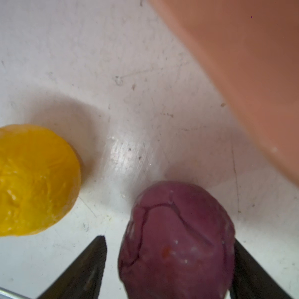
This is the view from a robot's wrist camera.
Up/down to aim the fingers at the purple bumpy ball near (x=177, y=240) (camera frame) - Up
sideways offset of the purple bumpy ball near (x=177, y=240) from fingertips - Right 0.6 cm
